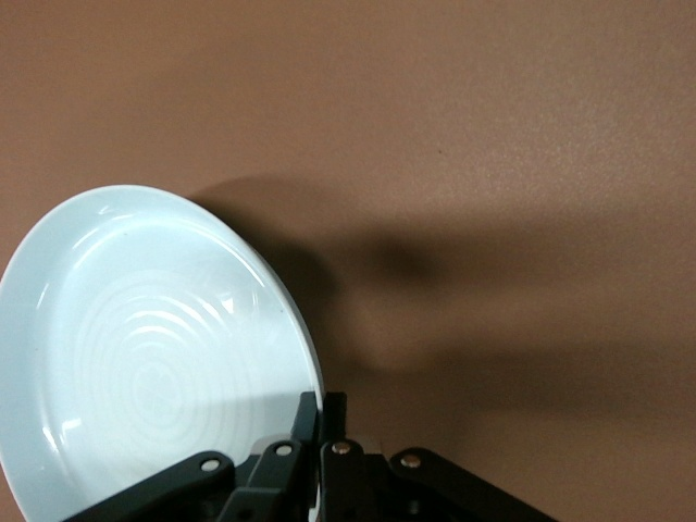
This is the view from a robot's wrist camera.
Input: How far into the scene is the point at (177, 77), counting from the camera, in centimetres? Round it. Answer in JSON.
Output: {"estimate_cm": 21}
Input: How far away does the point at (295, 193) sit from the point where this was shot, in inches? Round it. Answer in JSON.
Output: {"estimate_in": 8}
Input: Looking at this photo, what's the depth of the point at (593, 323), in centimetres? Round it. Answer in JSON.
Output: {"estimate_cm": 17}
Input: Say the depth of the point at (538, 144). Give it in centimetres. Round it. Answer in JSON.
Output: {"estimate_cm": 17}
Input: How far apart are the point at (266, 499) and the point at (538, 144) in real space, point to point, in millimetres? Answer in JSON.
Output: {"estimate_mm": 154}
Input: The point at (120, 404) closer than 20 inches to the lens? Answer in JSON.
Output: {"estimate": true}
